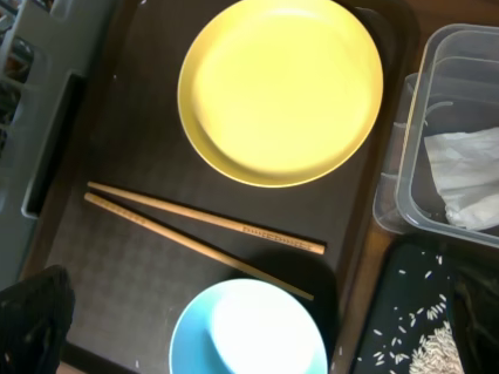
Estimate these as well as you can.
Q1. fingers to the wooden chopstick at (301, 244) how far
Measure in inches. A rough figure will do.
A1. 10

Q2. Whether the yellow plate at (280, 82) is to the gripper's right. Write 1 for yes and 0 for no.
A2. 1

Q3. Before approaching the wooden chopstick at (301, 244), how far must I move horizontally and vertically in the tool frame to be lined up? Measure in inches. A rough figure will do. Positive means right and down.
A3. [2, 5]

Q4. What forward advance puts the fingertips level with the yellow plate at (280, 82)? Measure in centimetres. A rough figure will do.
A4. 29

